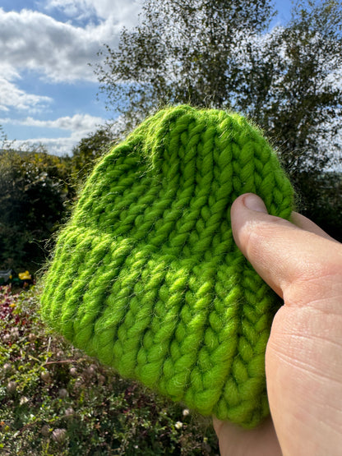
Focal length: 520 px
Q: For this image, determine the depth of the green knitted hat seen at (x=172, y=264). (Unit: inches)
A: 8.3
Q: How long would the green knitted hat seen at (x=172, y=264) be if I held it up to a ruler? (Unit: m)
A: 0.120
